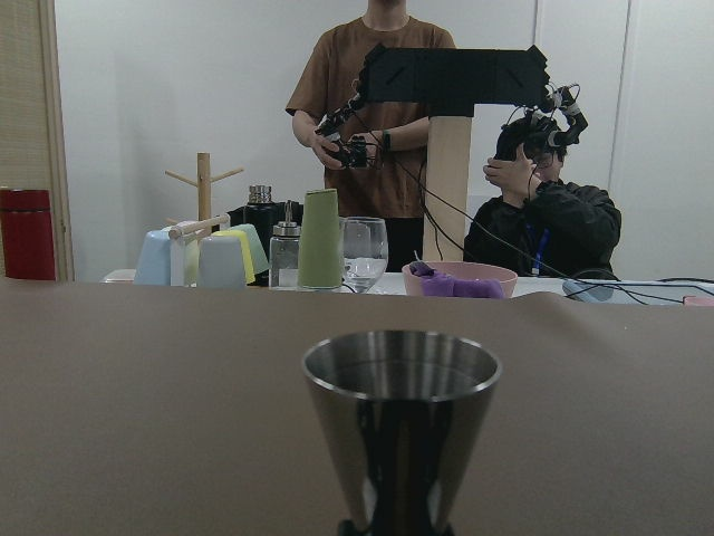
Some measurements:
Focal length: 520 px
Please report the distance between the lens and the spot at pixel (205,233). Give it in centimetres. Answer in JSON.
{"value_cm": 88.3}

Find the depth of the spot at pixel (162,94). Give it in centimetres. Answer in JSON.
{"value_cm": 248.4}

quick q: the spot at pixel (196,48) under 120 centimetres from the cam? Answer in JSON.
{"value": false}

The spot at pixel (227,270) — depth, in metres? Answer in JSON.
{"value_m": 0.758}

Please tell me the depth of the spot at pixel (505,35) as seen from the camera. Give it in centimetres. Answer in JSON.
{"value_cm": 240.8}

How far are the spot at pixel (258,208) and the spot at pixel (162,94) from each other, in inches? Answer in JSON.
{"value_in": 66.8}

